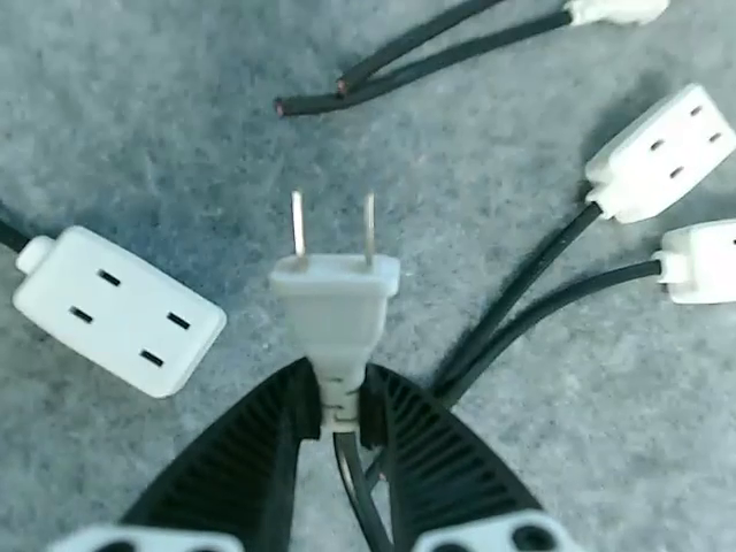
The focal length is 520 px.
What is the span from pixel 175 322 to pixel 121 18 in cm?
10.7

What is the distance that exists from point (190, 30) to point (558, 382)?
178mm

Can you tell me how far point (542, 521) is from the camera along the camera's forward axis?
0.08 m

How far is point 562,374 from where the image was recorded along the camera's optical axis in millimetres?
189

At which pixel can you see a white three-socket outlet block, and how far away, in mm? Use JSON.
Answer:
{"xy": [121, 312], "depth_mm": 144}

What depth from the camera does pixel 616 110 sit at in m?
0.21

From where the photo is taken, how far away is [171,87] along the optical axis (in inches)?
6.86

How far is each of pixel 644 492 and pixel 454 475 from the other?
0.14m

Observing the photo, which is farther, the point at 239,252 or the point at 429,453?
the point at 239,252

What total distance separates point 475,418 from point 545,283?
0.182 ft

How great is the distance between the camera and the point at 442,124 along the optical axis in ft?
0.63

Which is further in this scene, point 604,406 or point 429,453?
point 604,406

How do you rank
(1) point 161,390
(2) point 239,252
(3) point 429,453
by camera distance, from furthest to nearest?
(2) point 239,252, (1) point 161,390, (3) point 429,453

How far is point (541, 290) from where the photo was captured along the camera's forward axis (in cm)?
19.1

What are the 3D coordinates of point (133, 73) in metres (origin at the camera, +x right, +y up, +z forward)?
(-0.082, 0.067, 0.172)

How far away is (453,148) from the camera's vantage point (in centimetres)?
19.1

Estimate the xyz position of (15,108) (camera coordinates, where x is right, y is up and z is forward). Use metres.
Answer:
(-0.116, 0.053, 0.164)

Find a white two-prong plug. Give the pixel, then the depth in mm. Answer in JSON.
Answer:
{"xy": [335, 299], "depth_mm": 106}

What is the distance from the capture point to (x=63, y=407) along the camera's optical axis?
0.512ft
